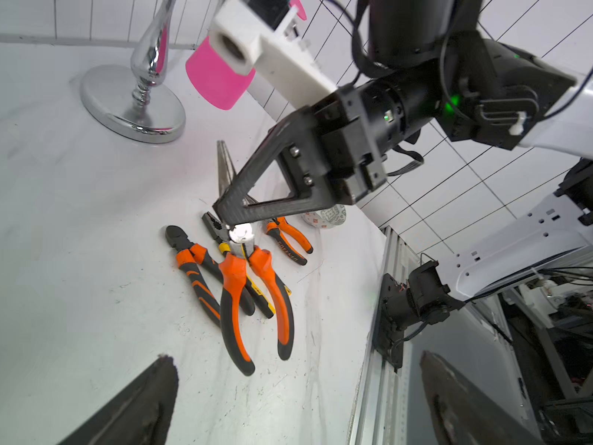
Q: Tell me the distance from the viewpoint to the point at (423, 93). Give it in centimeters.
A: Approximately 18.0 cm.
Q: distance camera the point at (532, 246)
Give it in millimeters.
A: Approximately 353 mm.
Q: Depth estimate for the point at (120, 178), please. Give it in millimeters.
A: Approximately 340 mm.
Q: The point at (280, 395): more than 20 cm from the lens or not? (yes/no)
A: Yes.
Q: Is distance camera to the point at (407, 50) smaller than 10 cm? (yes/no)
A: No.
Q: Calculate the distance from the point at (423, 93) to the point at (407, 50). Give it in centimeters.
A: Approximately 3.2 cm.
